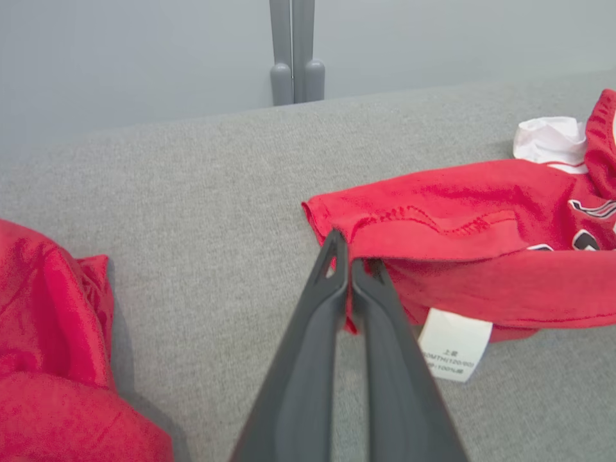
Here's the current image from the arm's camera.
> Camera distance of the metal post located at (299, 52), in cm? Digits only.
57
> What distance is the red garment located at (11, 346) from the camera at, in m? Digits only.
0.15
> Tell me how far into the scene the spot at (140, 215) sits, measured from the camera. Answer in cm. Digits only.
26
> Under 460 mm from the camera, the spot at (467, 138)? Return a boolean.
True
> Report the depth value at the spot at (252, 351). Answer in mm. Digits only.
204
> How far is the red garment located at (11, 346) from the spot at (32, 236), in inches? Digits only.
2
